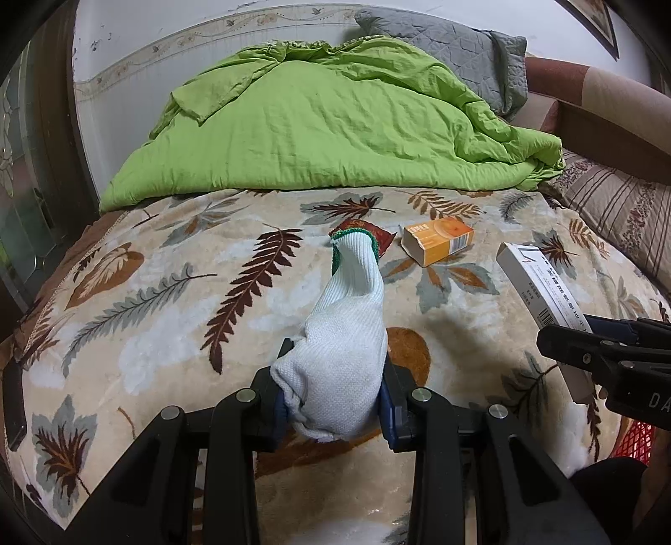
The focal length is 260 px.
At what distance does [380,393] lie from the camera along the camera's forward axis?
8.4 centimetres

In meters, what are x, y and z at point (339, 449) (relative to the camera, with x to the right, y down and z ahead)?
(0.003, 0.110, 0.142)

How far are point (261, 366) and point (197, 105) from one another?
0.629 m

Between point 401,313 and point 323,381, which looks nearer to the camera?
point 323,381

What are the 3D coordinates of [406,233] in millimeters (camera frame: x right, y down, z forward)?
(91, -58, 315)

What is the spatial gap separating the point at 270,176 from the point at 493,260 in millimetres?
426

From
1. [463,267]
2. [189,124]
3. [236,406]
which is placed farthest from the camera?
[189,124]

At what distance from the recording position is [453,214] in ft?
1.327

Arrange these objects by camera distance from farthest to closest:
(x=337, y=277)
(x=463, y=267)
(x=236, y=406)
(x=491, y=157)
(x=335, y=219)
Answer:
1. (x=491, y=157)
2. (x=335, y=219)
3. (x=463, y=267)
4. (x=337, y=277)
5. (x=236, y=406)

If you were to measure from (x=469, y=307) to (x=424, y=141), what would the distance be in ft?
1.640

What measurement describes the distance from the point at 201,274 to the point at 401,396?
0.273 meters

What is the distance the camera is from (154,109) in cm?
62.9

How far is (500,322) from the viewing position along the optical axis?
0.718 ft

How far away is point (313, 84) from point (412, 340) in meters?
0.643

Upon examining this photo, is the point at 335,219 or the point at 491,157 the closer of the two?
the point at 335,219

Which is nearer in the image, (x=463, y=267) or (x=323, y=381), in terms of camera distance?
(x=323, y=381)

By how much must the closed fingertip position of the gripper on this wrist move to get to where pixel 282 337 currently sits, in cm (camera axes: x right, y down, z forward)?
(-4.5, 1.6, 8.8)

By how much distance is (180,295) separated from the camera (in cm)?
25.4

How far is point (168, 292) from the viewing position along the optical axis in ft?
0.849

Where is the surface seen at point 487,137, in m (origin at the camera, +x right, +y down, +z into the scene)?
(0.410, -0.381, 0.527)

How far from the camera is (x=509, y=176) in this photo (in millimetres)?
507

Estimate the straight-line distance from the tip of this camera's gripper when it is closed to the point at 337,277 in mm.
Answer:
37

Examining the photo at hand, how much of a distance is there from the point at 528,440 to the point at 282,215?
41.3 centimetres

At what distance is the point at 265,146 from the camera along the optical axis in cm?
47.5

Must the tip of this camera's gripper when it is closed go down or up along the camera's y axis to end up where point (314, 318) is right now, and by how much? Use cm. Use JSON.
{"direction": "up", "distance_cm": 2.0}

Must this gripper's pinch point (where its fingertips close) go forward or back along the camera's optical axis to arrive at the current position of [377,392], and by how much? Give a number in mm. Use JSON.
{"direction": "back", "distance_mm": 47}

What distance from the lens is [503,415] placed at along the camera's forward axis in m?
0.060
